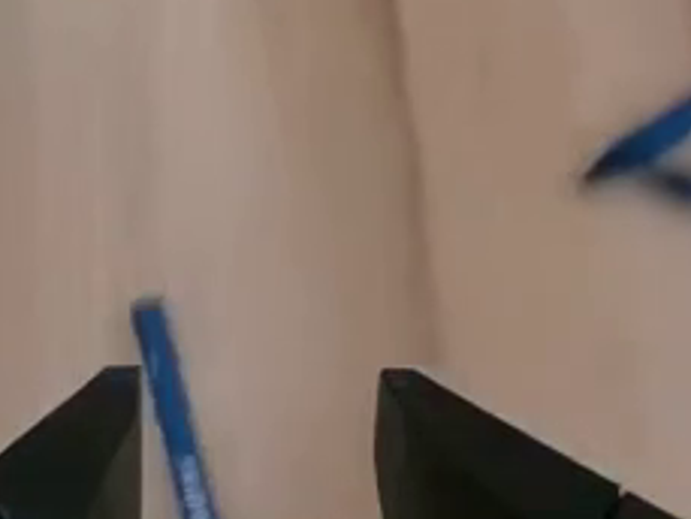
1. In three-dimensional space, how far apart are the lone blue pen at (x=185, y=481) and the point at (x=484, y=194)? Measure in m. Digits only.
0.099
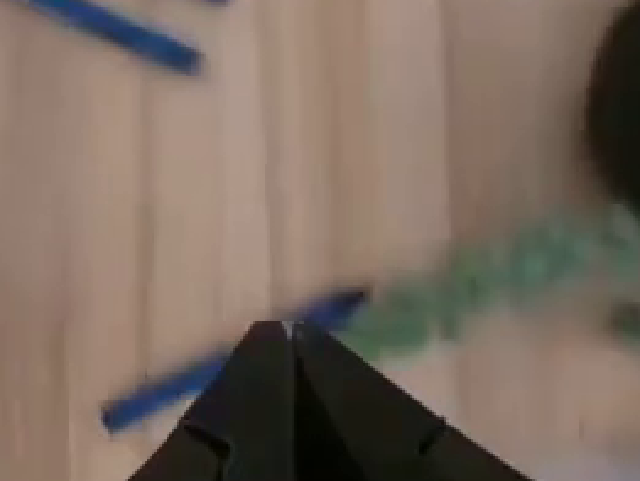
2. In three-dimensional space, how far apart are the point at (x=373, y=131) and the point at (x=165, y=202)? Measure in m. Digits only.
0.067
